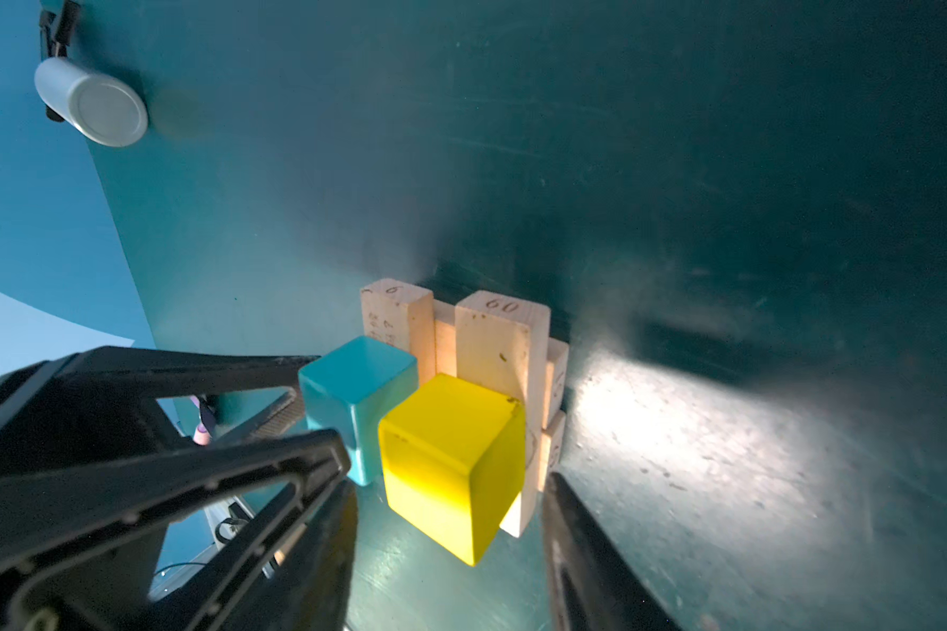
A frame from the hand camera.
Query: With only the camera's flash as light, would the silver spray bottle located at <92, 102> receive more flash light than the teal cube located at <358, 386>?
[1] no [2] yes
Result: [1] no
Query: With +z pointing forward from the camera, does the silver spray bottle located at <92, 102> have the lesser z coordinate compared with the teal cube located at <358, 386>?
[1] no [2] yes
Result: [1] no
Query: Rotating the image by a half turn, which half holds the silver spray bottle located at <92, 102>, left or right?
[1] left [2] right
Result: [2] right
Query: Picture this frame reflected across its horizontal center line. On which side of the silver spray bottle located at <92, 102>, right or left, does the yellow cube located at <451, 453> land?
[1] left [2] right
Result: [2] right
